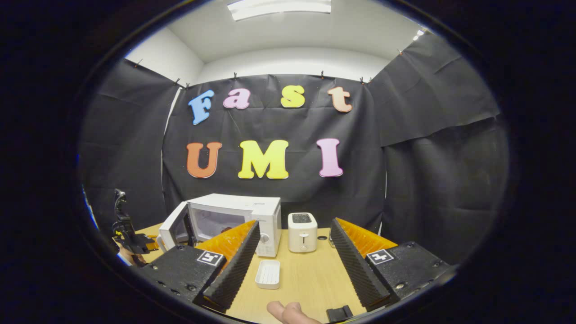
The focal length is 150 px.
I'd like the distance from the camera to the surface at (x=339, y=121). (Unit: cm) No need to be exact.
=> 102
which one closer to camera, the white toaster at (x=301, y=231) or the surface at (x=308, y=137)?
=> white toaster at (x=301, y=231)
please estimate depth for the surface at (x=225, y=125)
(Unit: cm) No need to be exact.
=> 102
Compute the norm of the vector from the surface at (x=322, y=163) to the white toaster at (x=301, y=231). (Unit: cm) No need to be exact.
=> 58
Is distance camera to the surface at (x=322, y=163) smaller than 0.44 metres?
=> no
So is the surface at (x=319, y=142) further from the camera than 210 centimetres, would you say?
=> no
